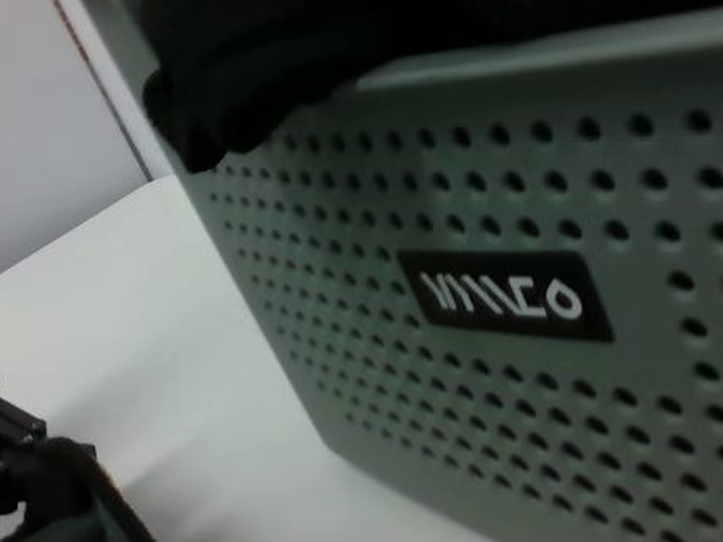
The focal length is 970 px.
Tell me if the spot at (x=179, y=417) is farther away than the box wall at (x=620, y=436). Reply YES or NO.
YES.
